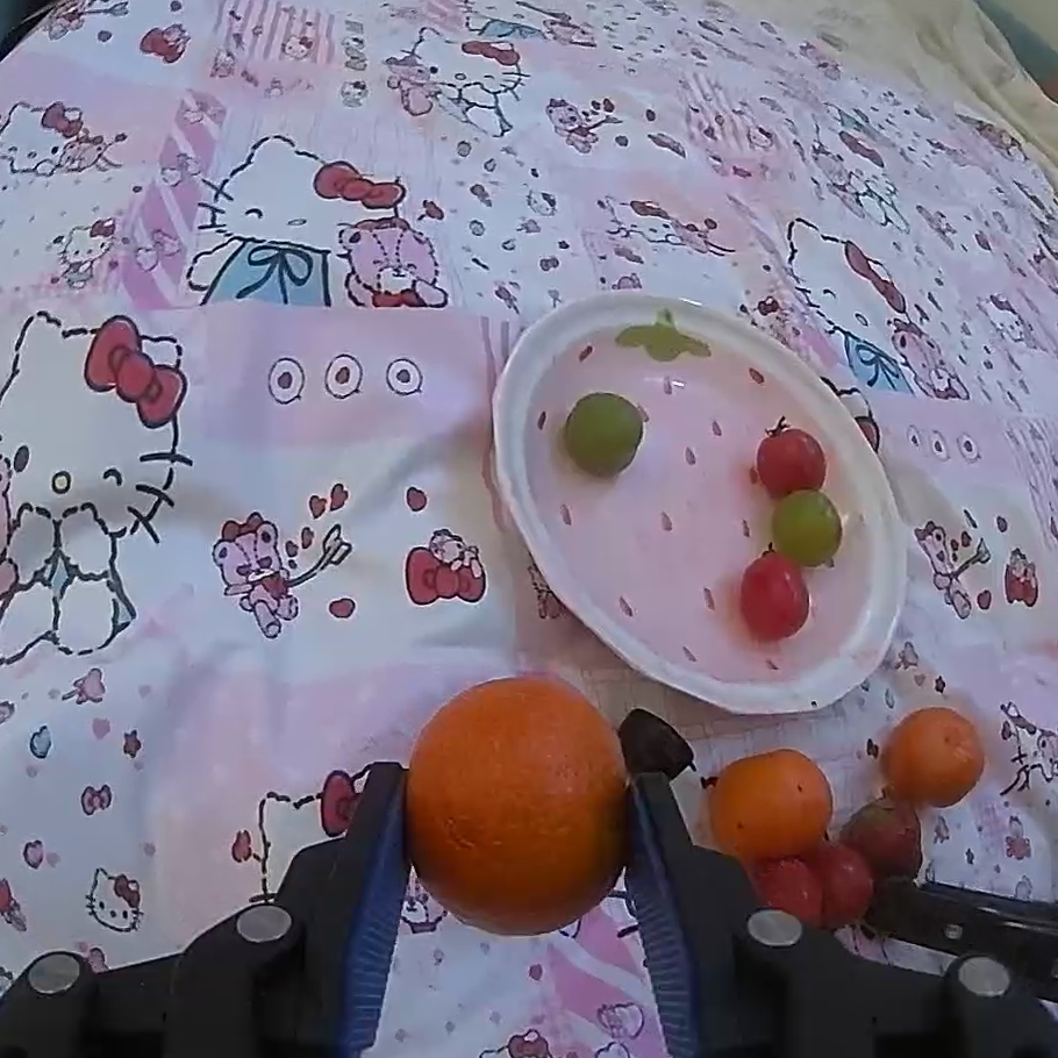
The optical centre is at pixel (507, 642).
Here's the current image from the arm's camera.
How is the green grape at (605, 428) positioned relative to the camera? Give its x, y, z in centimeters, where the axes are x forward, y right, z down.
(27.0, 3.4, -7.1)

